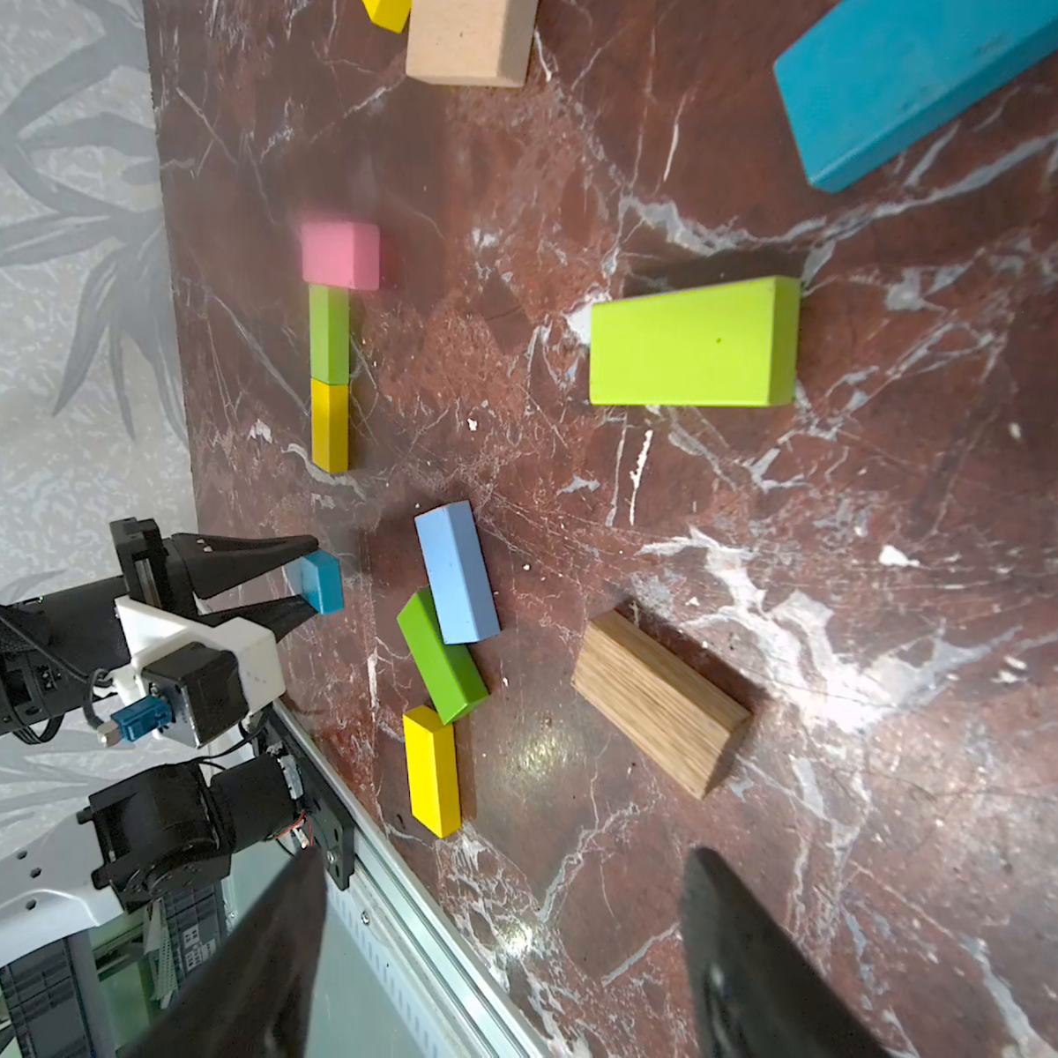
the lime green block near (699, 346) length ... 6.1 centimetres.
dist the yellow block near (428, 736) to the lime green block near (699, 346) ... 23.6 centimetres.
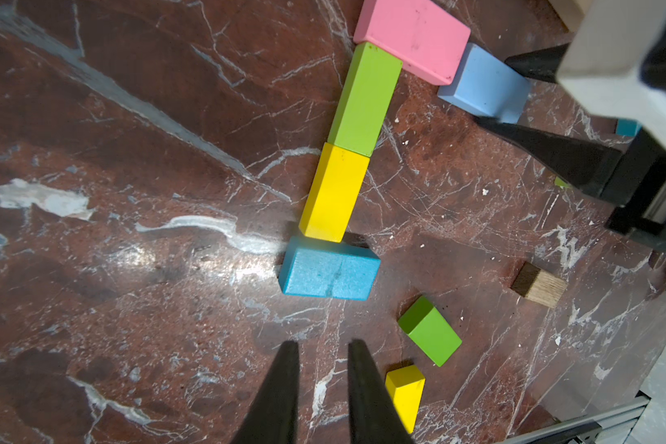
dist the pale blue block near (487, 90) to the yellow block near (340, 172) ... 10.5 centimetres.
